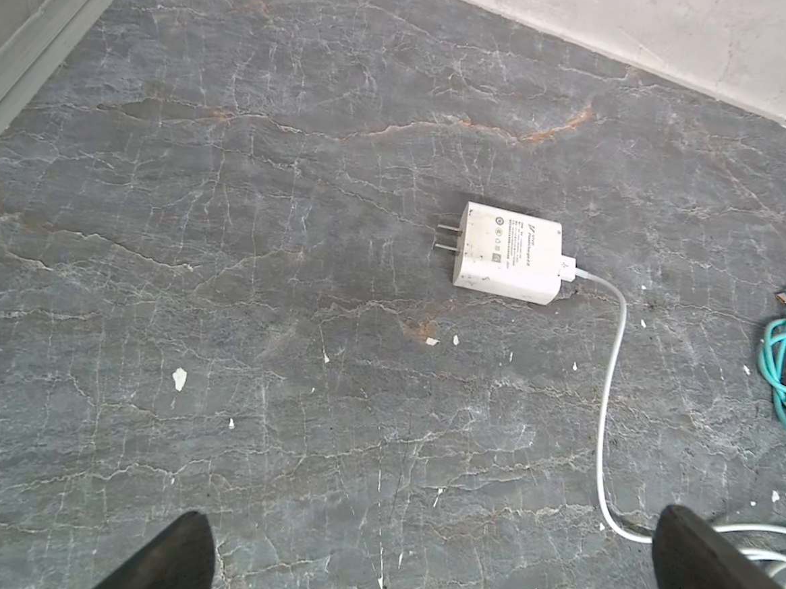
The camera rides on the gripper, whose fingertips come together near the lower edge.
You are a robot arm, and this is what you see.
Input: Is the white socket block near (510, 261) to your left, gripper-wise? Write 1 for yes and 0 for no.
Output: 0
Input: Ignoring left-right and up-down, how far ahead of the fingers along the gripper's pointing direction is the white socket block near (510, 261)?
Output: About 6.8 inches along the axis.
